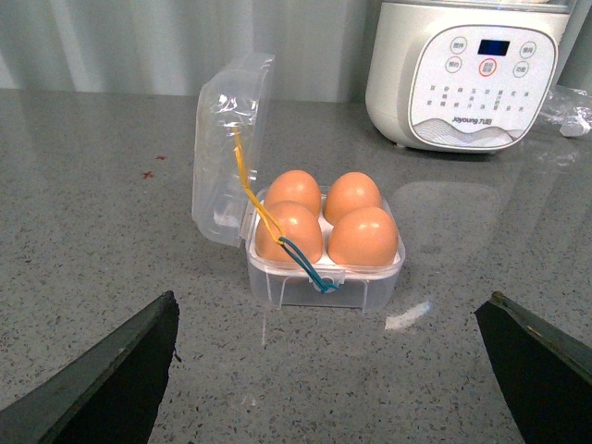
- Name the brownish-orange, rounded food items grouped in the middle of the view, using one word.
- Eggs
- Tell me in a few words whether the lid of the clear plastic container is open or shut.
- It is open
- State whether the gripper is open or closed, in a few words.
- Open
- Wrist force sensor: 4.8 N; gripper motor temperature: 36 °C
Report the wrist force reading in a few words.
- 4.8 N
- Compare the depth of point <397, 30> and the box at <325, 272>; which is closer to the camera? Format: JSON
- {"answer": "box at <325, 272>"}
